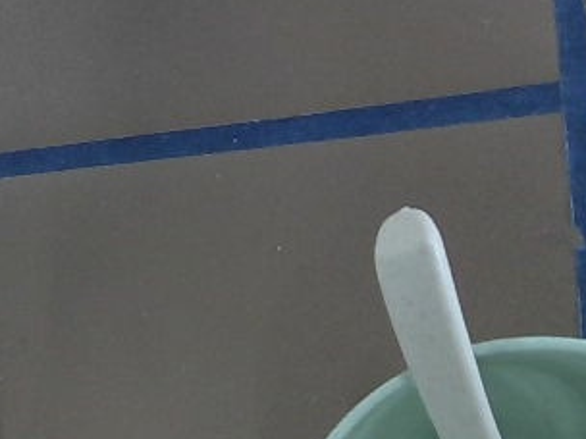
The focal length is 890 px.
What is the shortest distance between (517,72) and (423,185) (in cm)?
4.6

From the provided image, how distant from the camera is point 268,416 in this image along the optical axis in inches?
11.39

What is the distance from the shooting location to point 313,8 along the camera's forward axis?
1.007 feet

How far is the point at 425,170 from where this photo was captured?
0.284 meters

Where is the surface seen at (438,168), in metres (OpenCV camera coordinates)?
(0.046, -0.016, 0.282)

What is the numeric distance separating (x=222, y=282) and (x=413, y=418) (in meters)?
0.098

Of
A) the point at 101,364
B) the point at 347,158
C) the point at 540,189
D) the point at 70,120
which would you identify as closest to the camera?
the point at 540,189

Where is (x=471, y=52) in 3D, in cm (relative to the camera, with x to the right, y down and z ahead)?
(5.7, -5.3, 28.5)

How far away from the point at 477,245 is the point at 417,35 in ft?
0.238

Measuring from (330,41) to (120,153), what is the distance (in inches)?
3.43

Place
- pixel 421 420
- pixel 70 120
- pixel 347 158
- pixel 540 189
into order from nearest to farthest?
pixel 421 420, pixel 540 189, pixel 347 158, pixel 70 120

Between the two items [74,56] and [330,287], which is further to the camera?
[74,56]

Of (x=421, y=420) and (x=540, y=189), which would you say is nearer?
(x=421, y=420)

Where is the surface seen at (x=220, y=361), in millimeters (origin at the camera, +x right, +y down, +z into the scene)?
(-24, 47, 299)

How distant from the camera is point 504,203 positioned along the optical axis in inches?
10.76

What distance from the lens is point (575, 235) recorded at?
10.42 inches

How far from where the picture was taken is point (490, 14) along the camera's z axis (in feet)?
0.934

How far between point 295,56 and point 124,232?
87mm

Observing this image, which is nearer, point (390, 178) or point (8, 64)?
point (390, 178)

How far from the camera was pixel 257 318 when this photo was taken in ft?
0.972

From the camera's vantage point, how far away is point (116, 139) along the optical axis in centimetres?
32.7

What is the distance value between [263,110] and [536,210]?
0.324ft

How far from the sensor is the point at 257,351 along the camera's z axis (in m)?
0.294
